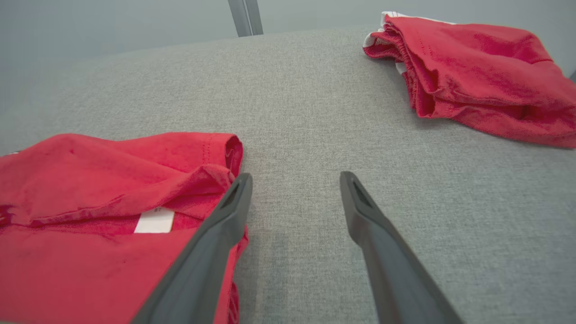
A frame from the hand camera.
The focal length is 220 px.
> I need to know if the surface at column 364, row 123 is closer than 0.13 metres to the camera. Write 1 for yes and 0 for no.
0
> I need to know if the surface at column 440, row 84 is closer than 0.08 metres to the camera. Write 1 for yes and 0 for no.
0
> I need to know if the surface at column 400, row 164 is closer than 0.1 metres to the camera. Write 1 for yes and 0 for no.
0
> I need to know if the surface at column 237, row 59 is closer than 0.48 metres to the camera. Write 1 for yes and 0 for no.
1
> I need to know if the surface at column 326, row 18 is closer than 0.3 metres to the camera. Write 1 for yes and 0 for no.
0
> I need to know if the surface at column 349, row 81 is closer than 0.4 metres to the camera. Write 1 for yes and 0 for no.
1
